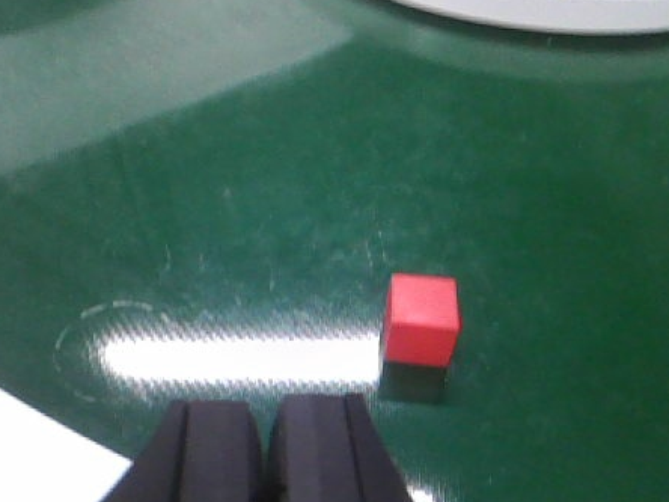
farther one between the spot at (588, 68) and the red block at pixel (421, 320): the spot at (588, 68)
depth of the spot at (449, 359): 409 millimetres
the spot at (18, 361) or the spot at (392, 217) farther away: the spot at (392, 217)
